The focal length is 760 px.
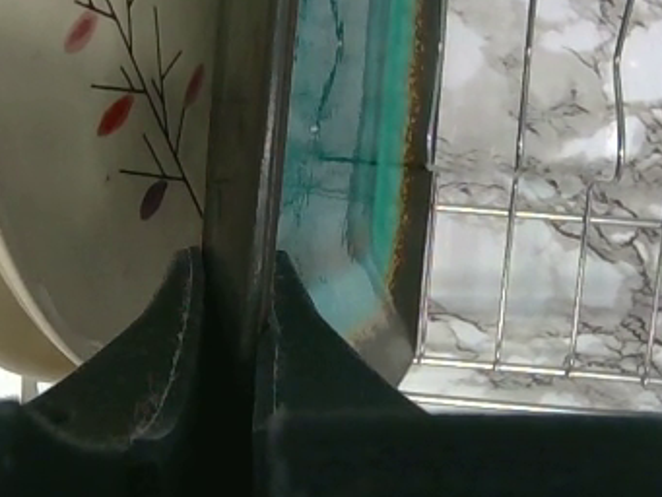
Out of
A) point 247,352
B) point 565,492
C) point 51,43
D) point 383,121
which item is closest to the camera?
point 565,492

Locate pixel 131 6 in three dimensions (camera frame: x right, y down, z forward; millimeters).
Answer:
(-45, -55, 166)

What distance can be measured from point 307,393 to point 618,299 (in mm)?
307

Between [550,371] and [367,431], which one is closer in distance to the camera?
[367,431]

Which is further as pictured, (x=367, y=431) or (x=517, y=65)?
(x=517, y=65)

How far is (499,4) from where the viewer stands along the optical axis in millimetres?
334

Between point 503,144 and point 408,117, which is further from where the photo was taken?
point 503,144

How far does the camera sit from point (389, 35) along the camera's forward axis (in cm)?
25.2

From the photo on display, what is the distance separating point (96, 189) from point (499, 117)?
22.3 cm

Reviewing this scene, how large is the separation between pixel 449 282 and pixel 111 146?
21.1cm

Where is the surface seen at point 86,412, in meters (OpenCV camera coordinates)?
(-0.024, 0.016, 0.076)

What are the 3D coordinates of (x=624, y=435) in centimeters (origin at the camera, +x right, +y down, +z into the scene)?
(1.3, 0.8, 3.6)

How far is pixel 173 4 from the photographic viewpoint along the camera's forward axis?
18.0 cm

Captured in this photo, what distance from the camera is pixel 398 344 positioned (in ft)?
0.915

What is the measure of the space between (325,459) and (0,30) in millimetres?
124

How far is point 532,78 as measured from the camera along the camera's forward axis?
0.341 metres

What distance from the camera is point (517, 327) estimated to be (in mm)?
356

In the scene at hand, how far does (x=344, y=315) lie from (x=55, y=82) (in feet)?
0.382

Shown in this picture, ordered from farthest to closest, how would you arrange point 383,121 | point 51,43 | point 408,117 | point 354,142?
point 408,117
point 383,121
point 354,142
point 51,43

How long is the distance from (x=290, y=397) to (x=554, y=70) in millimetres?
296

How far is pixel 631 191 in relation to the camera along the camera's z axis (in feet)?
1.164

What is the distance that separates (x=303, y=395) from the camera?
0.083 meters

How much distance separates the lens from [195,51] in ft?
0.624
